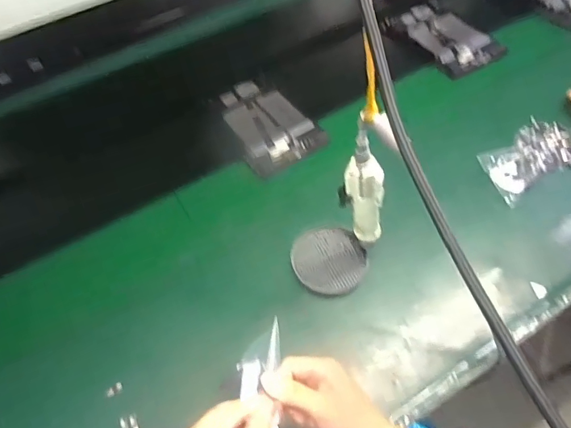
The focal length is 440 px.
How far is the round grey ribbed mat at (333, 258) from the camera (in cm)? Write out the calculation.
Endpoints: (290, 261), (367, 261)
Real size ≈ 11.8 cm
Apparent size = 367 − 290 = 77 px
Depth = focal length × real size / apparent size = 440 × 11.8 / 77 = 67.4 cm
